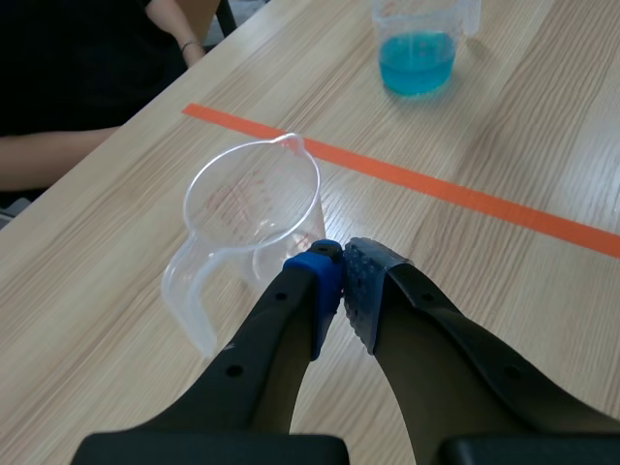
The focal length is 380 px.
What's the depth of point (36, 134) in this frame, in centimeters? 57.5 cm
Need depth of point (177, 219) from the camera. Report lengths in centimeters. 36.7 cm
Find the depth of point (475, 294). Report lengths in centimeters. 26.9 cm
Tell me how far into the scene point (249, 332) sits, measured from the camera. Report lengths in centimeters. 6.9 cm
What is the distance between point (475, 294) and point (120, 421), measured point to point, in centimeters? 26.7 cm
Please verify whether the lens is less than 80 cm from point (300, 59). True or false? True
